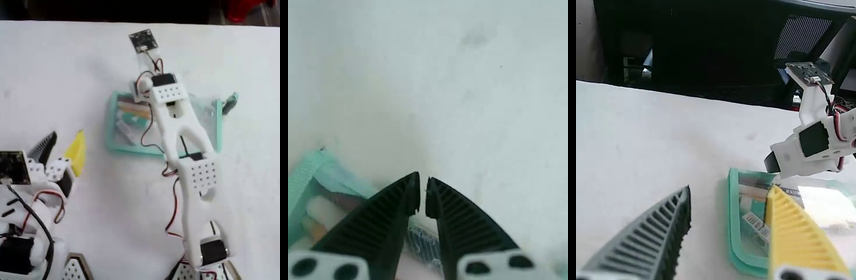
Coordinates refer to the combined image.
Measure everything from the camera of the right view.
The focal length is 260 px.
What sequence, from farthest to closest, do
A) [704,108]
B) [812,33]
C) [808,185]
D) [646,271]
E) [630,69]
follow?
1. [630,69]
2. [812,33]
3. [704,108]
4. [808,185]
5. [646,271]

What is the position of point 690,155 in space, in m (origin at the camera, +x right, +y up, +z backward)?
(-0.038, -0.024, -0.388)

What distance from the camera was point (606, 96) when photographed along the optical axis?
0.47 metres

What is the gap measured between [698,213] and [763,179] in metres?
0.10

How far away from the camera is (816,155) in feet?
0.95

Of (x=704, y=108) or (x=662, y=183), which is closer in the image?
(x=662, y=183)

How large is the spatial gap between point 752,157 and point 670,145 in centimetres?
12.8

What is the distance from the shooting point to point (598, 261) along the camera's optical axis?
0.270 ft

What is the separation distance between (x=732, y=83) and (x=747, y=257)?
1.871 feet

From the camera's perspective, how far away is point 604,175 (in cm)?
33.1

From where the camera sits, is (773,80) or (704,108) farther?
(773,80)

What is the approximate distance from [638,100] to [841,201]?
0.37 metres

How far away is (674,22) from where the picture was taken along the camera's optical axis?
23.68 inches

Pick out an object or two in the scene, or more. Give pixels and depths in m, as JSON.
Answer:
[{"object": "pouch", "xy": [733, 234], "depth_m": 0.283}]

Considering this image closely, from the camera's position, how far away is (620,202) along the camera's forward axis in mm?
305

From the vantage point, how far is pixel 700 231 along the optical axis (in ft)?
0.96

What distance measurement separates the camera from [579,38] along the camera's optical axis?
1.10 metres

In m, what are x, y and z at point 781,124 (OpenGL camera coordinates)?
(0.124, 0.030, -0.503)
